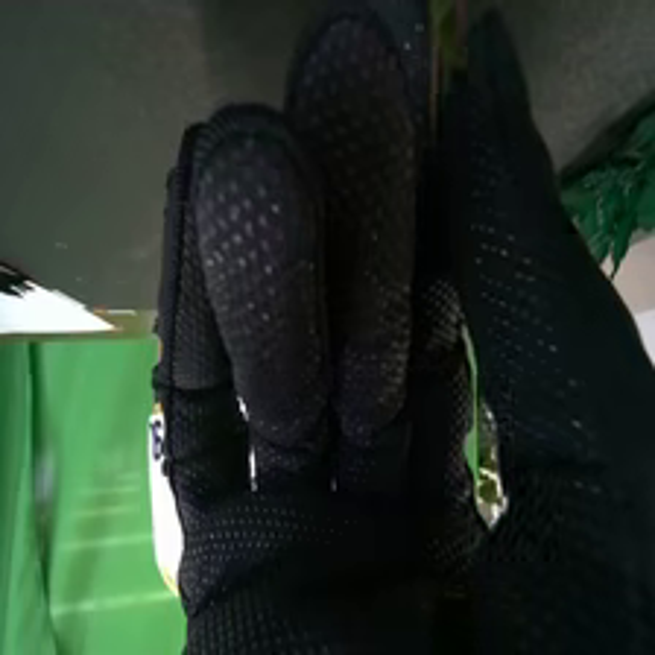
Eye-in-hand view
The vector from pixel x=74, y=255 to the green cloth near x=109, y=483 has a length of 42.0 inches.
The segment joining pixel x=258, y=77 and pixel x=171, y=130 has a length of 1.6 inches.
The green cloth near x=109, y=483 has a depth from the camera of 41.7 inches.
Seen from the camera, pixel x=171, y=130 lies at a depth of 4.8 inches.
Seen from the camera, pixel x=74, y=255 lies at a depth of 8.0 inches.
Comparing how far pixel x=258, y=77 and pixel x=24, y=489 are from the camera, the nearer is pixel x=258, y=77.
